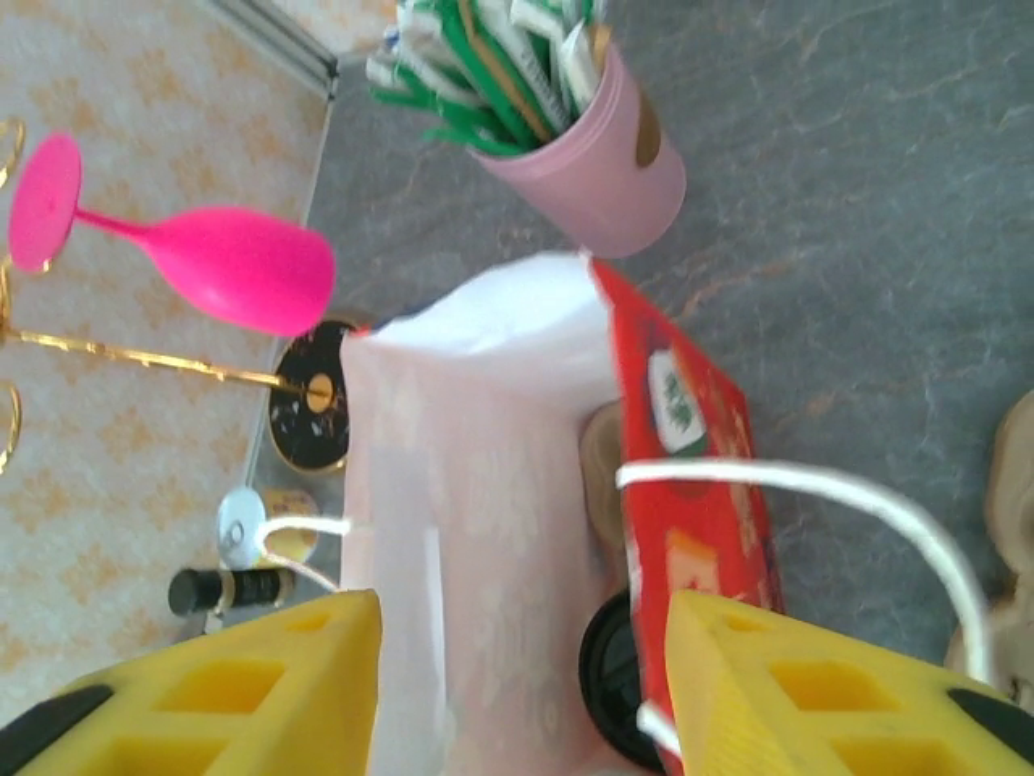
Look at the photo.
Taking depth into account, what's the distance between the black lid at (196, 590) and the bag at (475, 392) in centimeters? Format: JSON

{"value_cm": 37.5}

Please check if the black lid at (196, 590)'s width goes beyond 9.9 cm. Format: JSON

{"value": false}

Range to the bag at (475, 392) in centimeters? Format: JSON

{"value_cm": 31.8}

